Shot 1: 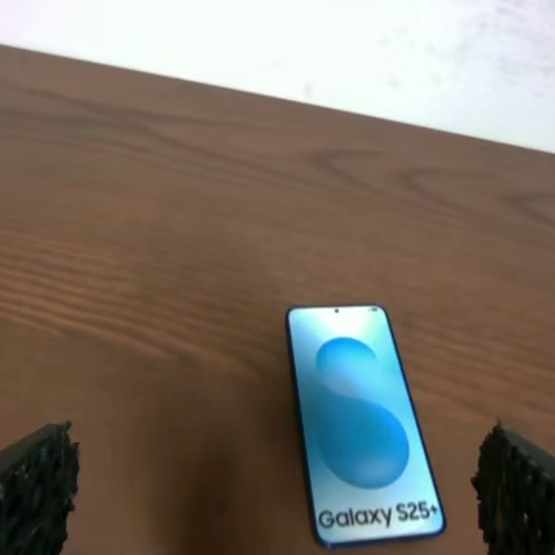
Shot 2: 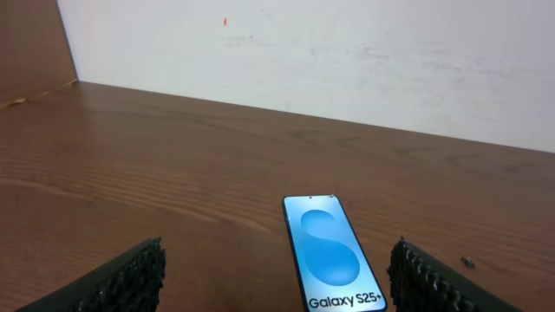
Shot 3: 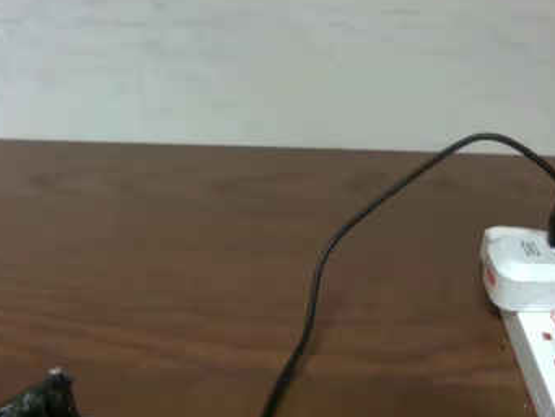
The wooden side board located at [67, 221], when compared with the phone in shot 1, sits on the left.
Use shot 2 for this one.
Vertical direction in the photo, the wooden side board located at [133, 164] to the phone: down.
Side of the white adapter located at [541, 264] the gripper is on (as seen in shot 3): left
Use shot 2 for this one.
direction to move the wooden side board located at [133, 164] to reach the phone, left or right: right
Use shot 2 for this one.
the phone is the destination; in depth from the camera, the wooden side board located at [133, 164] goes closer
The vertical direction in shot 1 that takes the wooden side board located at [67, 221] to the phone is down.
